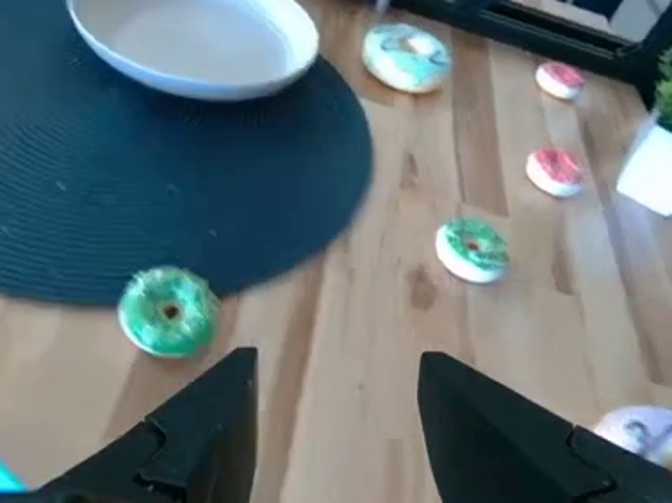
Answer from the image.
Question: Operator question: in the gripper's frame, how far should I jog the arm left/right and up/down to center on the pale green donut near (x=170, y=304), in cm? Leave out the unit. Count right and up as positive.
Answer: [-7.7, -5.8]

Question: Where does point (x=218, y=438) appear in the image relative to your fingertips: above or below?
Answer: below

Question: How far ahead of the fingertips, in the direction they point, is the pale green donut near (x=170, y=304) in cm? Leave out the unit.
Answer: 17.9

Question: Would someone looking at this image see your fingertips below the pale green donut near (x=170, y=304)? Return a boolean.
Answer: true

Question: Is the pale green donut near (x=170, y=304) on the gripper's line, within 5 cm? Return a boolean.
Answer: false

